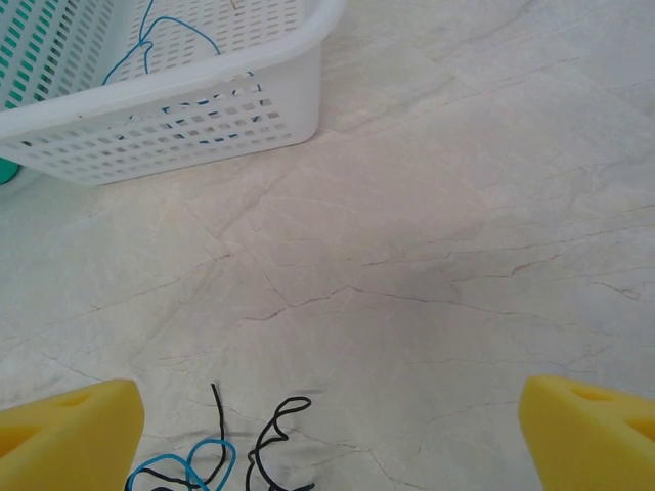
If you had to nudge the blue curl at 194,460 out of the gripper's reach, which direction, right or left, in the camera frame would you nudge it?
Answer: left
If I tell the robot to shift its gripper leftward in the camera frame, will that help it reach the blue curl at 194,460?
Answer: yes
